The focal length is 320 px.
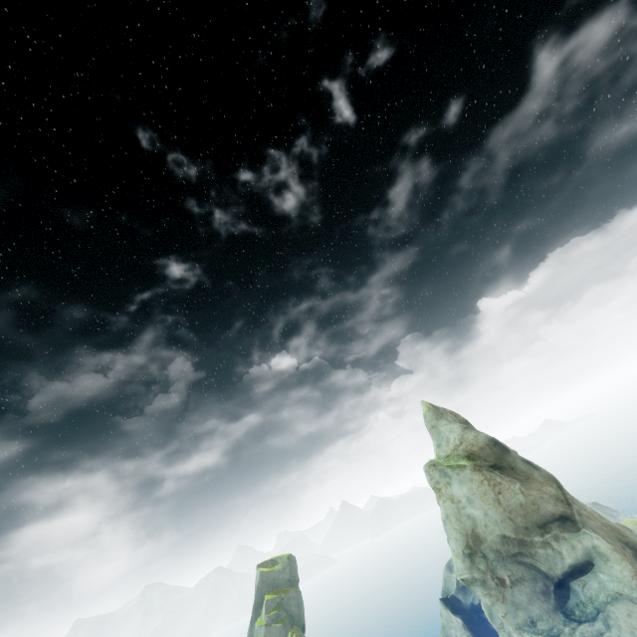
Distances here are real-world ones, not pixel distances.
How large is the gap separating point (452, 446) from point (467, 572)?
451 inches

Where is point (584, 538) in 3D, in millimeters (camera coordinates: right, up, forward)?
(22936, -18992, 27438)

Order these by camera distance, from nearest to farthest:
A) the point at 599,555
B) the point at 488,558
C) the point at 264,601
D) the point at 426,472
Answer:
1. the point at 599,555
2. the point at 488,558
3. the point at 426,472
4. the point at 264,601

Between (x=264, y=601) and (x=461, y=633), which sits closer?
(x=461, y=633)

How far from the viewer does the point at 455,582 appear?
44688mm

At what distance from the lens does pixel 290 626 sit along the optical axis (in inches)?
1857

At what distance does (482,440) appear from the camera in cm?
3525

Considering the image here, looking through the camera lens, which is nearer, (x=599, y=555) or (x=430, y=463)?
(x=599, y=555)

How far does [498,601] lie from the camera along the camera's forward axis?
28.5m

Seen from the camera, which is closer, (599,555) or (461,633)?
(599,555)

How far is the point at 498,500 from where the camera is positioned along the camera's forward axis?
31.3 metres

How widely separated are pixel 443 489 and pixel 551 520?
9547 mm

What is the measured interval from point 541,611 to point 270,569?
41.0 meters

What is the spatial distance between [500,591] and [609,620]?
25.8ft

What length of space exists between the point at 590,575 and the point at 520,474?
858 cm

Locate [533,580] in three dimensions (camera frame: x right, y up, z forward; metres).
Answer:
(19.14, -23.30, 28.30)

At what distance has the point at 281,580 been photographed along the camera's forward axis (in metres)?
51.8

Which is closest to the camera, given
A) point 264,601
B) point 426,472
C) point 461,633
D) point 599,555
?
point 599,555

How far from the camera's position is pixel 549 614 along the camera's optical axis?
2652cm

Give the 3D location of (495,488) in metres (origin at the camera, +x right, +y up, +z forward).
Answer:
(17.71, -17.01, 31.92)

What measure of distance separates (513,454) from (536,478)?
283cm

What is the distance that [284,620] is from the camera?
47.5m

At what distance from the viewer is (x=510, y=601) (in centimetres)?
2823
